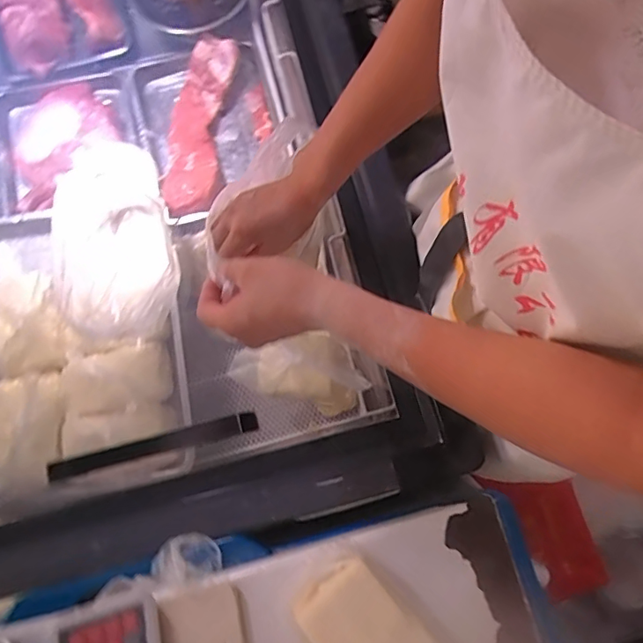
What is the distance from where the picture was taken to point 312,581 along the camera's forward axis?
552 mm

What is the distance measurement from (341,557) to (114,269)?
1.618 feet

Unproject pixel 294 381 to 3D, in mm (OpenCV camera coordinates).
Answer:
(-33, 75, 626)

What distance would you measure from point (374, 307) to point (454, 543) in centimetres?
33.4

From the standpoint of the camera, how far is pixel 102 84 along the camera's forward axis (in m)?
1.174

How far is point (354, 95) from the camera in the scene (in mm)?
531

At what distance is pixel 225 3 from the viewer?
116.9 centimetres

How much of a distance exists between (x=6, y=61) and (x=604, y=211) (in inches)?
55.26

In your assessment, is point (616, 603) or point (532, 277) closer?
point (532, 277)

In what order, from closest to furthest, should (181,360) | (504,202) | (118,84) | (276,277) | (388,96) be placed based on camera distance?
(504,202) < (276,277) < (388,96) < (181,360) < (118,84)

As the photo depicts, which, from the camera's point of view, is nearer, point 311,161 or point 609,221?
point 609,221

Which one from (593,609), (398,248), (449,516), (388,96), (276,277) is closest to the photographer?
(276,277)

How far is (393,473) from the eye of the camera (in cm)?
63.1

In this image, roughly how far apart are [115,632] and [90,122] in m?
1.029

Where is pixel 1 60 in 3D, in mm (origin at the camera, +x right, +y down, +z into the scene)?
(-745, -608, 1171)

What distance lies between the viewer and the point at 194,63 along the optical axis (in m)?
1.121

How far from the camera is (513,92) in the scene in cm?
23.2

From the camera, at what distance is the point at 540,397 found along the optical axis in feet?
1.108

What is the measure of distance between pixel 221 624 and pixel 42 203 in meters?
0.922

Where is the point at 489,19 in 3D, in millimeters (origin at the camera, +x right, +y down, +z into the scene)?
(77, -138, 230)

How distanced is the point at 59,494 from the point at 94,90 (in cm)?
89.4

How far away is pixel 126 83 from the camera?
46.67 inches
